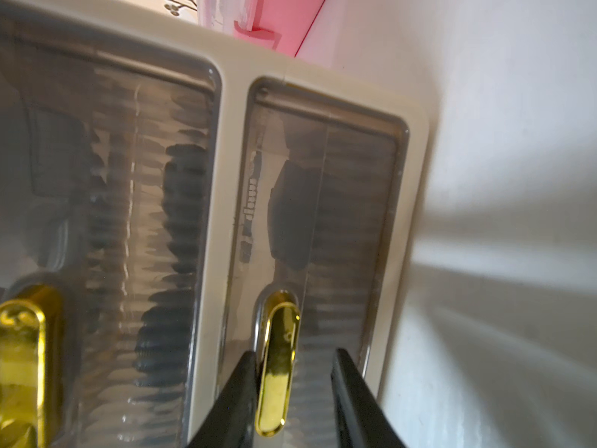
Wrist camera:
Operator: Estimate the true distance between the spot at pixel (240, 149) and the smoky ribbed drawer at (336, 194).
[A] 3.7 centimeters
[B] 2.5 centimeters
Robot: A
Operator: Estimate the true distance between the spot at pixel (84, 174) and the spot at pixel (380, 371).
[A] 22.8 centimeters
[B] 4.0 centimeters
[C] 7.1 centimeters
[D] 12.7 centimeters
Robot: D
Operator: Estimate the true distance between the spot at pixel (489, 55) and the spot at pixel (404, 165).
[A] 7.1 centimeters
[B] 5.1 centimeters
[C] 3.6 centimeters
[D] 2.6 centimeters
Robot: C
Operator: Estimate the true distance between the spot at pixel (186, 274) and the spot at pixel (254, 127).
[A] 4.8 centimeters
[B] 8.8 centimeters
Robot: A
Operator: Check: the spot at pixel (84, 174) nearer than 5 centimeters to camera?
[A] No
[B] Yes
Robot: A
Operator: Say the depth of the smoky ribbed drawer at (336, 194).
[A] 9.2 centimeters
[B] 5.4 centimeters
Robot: A
